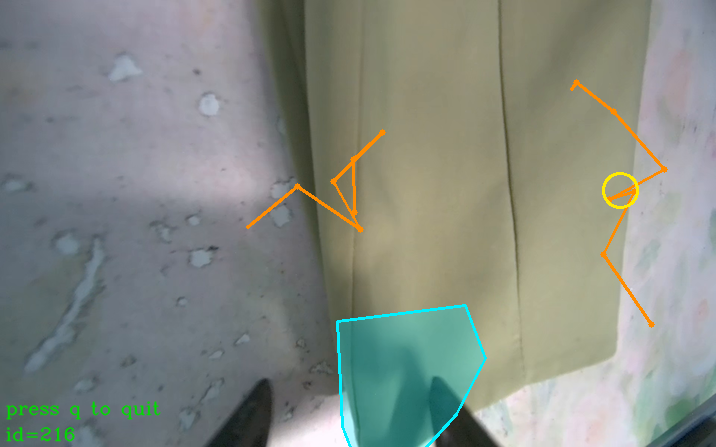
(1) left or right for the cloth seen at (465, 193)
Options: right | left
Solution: right
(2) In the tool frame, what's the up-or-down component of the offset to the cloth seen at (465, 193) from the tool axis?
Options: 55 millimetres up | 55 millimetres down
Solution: 55 millimetres up
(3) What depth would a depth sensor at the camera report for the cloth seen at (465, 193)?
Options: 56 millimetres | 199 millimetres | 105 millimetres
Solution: 105 millimetres
